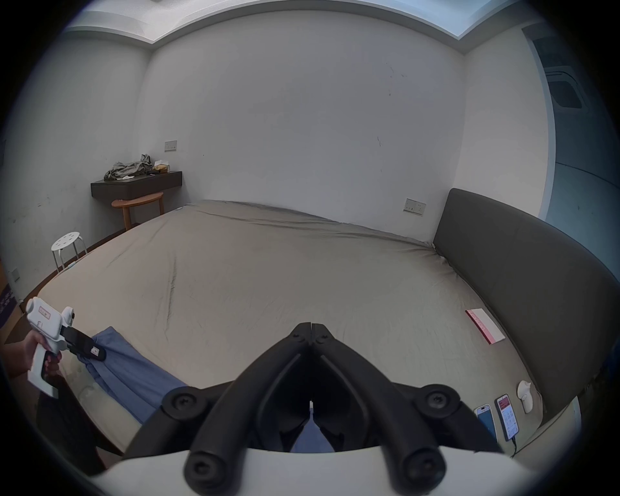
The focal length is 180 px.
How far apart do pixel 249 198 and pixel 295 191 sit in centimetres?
38.4

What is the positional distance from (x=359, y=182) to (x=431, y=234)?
752 millimetres

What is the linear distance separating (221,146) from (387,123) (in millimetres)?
1270

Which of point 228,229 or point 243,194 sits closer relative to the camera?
point 228,229

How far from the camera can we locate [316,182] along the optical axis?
127.8 cm

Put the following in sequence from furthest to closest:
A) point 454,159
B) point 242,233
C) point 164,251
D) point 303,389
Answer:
1. point 454,159
2. point 242,233
3. point 164,251
4. point 303,389

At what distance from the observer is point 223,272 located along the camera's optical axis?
0.61 metres

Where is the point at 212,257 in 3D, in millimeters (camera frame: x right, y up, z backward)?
(-388, -37, -672)

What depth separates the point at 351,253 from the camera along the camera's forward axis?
908 mm

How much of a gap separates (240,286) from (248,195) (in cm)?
102.2

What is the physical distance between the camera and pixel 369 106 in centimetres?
98.9

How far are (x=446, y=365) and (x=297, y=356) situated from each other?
1.845 ft

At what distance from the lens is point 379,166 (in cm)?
116.8

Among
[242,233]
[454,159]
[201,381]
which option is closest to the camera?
[201,381]

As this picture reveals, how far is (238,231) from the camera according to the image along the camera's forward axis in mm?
933

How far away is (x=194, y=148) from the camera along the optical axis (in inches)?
48.88

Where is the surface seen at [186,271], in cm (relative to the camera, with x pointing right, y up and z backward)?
(-44.3, -8.1, -56.3)

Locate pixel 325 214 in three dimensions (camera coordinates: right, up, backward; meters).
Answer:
(0.119, 0.255, -1.374)

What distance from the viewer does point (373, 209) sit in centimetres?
130.8

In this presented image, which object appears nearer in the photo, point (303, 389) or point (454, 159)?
point (303, 389)

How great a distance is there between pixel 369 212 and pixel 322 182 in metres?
0.42

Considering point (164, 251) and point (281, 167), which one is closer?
point (164, 251)

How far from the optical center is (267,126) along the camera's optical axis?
3.722 ft
